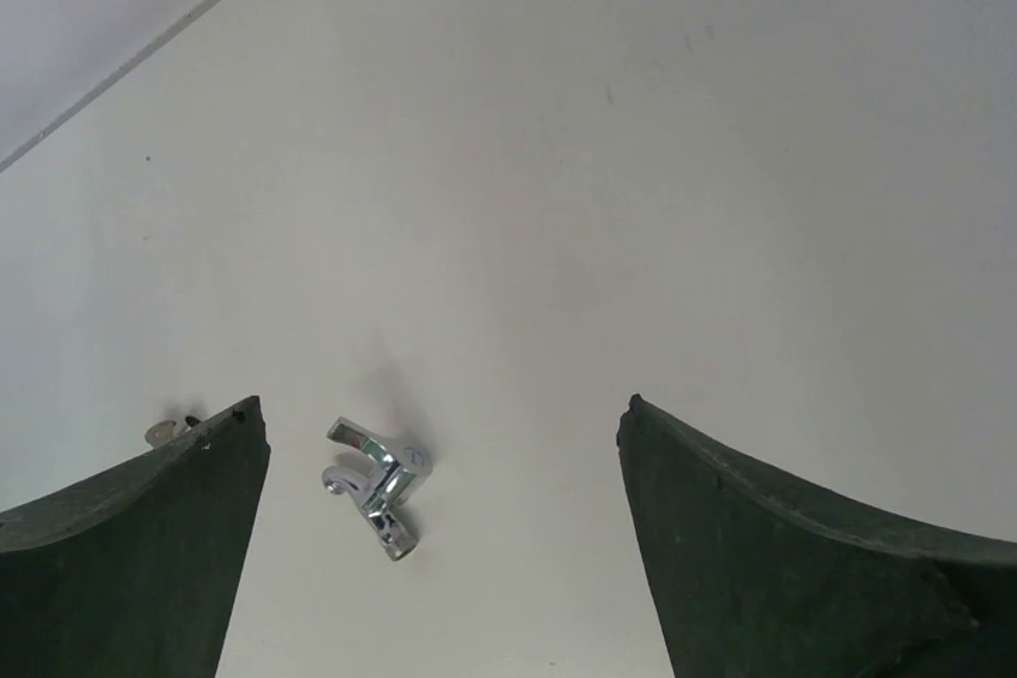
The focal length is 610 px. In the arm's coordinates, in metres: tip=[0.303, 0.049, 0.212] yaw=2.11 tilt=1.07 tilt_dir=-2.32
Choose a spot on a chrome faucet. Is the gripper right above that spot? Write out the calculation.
Chrome faucet: pixel (380, 490)
Where the gripper would land: (623, 407)
Error right in the image ≈ -0.143 m
Error up in the image ≈ -0.051 m
Image right, in the arm's axes = (cos(yaw), sin(yaw)) = (cos(2.11), sin(2.11)) = (-0.513, 0.858)
Image up, in the arm's axes = (-sin(yaw), cos(yaw)) = (-0.858, -0.513)
Move = error right * image right + error up * image up = -0.143 * (-0.513, 0.858) + (-0.051) * (-0.858, -0.513) = (0.117, -0.097) m
New position = tip + move = (0.303, 0.049) + (0.117, -0.097) = (0.420, -0.048) m
Distance to move = sqrt(0.117^2 + (-0.097)^2) = 0.152 m
Lined up (within 0.02 m)? 0.152 >= 0.02, so no
